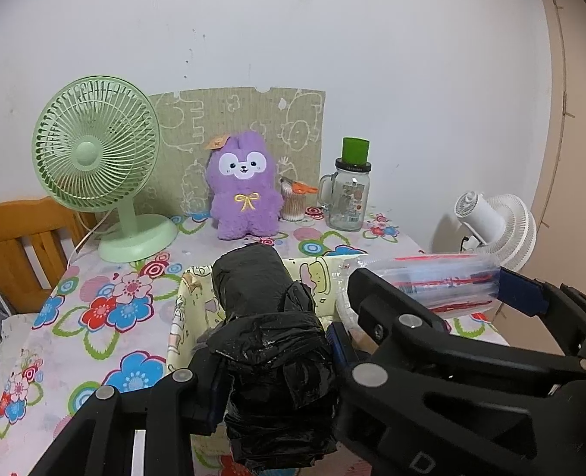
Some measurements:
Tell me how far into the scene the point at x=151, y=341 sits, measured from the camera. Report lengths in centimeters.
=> Approx. 26.8 centimeters
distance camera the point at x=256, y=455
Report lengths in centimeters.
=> Approx. 7.6 centimeters
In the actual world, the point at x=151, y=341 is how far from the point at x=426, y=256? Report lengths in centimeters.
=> Approx. 30.1 centimeters
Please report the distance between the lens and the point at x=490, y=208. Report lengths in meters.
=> Approx. 0.595 meters
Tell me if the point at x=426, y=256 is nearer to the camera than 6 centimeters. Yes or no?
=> No
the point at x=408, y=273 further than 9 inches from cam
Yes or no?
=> No
